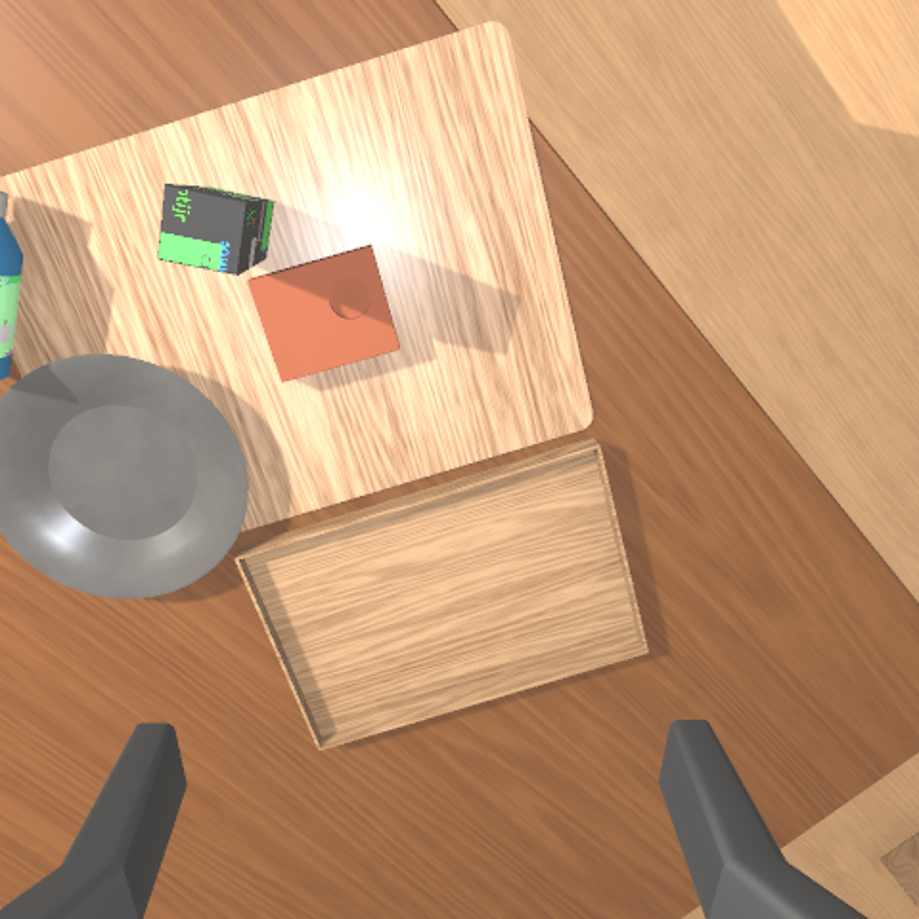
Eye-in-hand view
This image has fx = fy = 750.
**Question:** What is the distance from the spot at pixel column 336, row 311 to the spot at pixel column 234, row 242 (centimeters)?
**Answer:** Approximately 12.1 centimetres

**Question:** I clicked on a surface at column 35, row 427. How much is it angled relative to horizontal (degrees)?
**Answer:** Approximately 25 deg

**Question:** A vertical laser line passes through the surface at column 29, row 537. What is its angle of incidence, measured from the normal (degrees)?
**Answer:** Approximately 26 deg

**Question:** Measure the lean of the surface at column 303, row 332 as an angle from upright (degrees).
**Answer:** Approximately 90 deg

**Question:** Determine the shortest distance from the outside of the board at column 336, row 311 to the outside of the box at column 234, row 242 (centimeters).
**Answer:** Approximately 0.9 centimetres

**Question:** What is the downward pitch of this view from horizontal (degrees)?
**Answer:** Approximately 70 deg

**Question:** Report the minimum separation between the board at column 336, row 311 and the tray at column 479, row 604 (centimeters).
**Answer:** Approximately 10.9 centimetres

